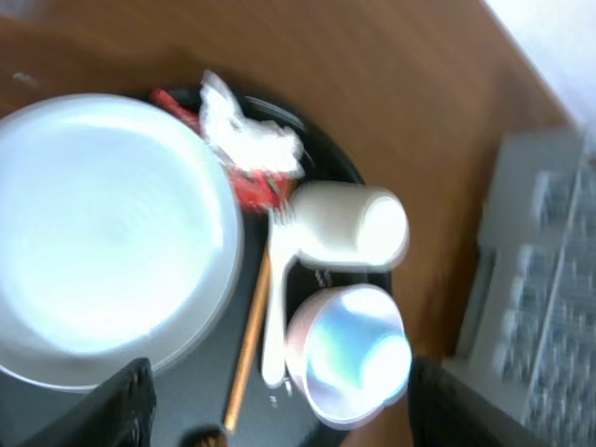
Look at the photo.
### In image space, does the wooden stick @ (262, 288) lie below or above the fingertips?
above

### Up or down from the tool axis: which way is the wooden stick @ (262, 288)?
down

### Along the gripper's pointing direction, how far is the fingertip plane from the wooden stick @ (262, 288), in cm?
23.0

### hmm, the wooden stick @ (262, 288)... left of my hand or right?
left

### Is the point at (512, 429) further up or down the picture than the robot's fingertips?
down

